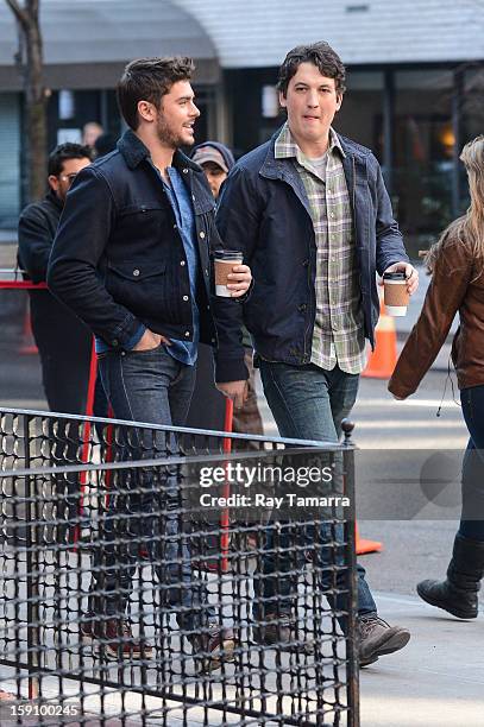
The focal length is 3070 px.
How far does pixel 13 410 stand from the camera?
29.2 feet

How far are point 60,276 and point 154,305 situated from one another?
1.18 ft

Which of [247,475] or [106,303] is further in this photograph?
[106,303]

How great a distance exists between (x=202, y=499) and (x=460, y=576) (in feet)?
14.7

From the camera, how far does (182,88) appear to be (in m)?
11.0

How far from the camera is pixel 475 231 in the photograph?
11.5 metres

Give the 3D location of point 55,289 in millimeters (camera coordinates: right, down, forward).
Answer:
(-659, -263, 10842)

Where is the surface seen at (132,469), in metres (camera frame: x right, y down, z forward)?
(-0.28, 0.27, 7.83)

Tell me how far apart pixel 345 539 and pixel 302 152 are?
3413mm

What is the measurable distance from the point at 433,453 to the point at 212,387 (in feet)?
25.5

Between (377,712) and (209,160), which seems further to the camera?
(209,160)

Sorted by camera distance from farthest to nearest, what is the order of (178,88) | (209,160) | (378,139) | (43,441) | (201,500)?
(378,139), (209,160), (178,88), (43,441), (201,500)

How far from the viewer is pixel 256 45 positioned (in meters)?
54.3

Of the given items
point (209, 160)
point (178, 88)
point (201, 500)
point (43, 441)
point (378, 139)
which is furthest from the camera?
point (378, 139)

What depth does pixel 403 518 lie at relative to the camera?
17347mm

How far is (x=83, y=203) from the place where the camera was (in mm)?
10796

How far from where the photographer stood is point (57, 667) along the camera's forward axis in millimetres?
7501

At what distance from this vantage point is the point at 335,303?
36.4 feet

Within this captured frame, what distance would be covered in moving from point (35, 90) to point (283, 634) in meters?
32.8

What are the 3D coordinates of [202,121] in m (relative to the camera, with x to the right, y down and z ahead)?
(-0.73, -4.48, 56.82)

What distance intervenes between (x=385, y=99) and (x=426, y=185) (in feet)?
7.36

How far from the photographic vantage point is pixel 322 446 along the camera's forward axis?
7991 mm
